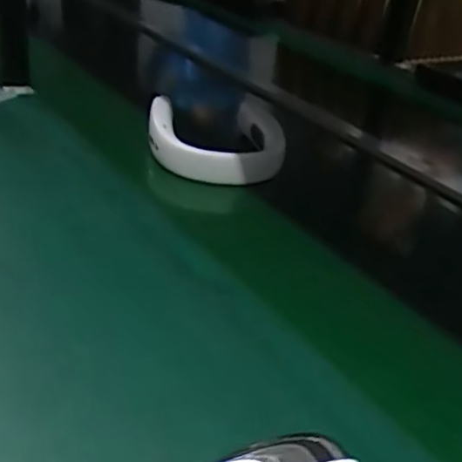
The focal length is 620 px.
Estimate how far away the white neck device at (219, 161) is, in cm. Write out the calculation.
Edges: (147, 137), (286, 147)
Actual span: about 17.8 cm
Span in the image = sqrt((286 - 147)^2 + (147 - 137)^2) = 139 px
Distance from the camera = focal length * actual span / span in the image = 620 * 17.8 / 139 = 79.4 cm
